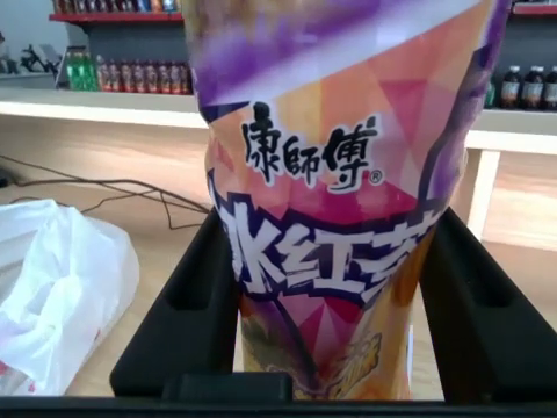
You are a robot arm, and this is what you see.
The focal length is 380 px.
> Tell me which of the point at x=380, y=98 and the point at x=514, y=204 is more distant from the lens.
The point at x=514, y=204.
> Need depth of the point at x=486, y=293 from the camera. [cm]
~8.3 cm.
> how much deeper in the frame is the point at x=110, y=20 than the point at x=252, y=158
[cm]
~201.6 cm.
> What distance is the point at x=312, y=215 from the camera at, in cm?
~7.4 cm.
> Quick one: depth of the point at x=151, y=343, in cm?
~7.5 cm.
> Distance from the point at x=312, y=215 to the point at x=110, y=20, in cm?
~243.6 cm.
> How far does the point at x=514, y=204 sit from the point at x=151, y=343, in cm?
~53.7 cm.
